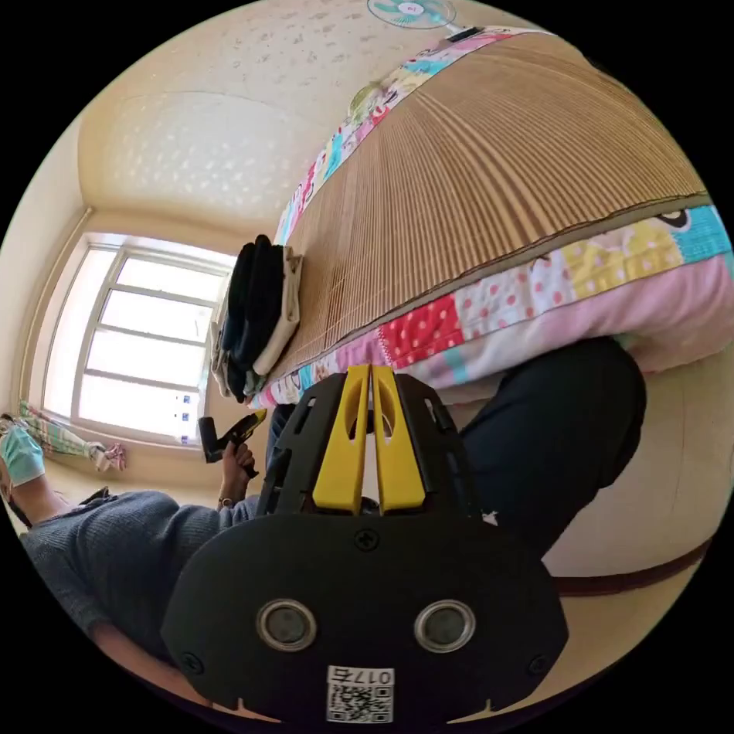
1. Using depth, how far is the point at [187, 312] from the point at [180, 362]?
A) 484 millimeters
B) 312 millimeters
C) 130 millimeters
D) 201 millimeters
A
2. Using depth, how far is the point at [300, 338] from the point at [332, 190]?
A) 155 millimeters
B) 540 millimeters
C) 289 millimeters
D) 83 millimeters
B
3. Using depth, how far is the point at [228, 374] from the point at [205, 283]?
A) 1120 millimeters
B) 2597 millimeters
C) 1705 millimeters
C
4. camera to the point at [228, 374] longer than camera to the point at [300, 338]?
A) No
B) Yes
B
